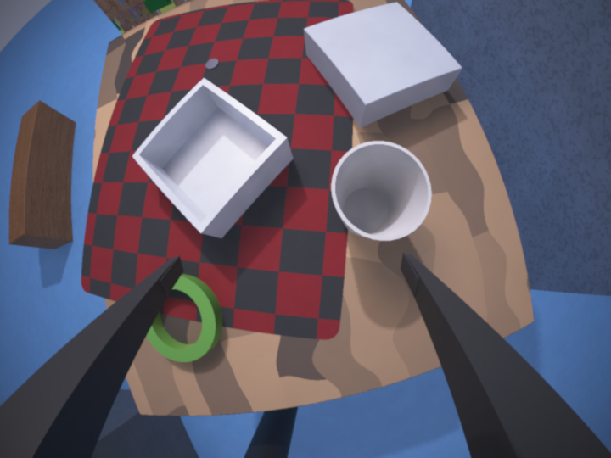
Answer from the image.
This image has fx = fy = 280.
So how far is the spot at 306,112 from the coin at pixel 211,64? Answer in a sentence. The Euclidean distance from the spot at 306,112 to the coin at pixel 211,64 measures 7.3 in.
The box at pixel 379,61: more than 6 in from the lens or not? Yep.
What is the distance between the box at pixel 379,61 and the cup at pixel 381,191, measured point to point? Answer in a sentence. As the crow flies, the box at pixel 379,61 to the cup at pixel 381,191 is 6.4 in.
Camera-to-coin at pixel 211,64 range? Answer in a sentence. From where the picture was taken, the coin at pixel 211,64 is about 14.3 in away.
